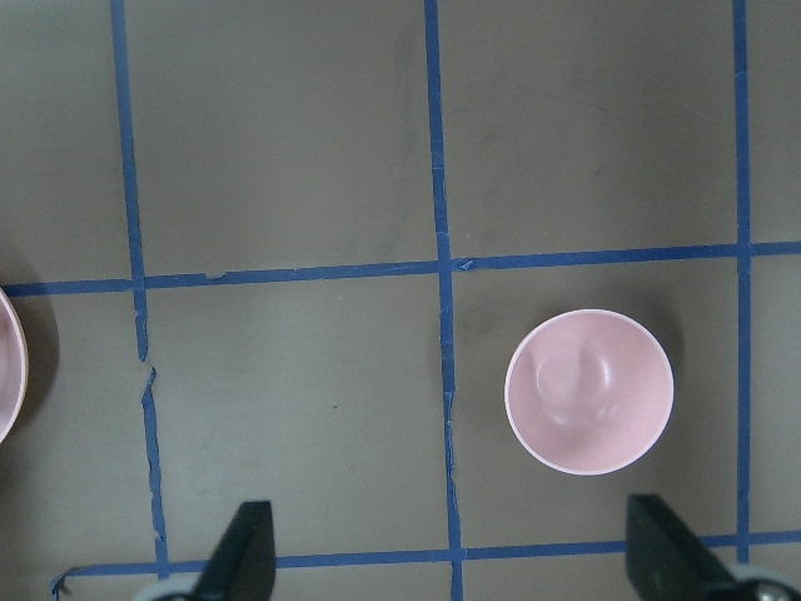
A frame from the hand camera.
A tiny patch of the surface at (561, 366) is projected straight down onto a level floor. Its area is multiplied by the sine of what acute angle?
87 degrees.
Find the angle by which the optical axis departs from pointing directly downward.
5 degrees.
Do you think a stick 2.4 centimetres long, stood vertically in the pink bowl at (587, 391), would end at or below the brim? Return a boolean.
True
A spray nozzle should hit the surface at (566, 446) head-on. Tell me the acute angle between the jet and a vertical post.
72 degrees.
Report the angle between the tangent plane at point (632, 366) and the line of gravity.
29 degrees.
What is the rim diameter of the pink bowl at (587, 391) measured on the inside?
11.1 centimetres.
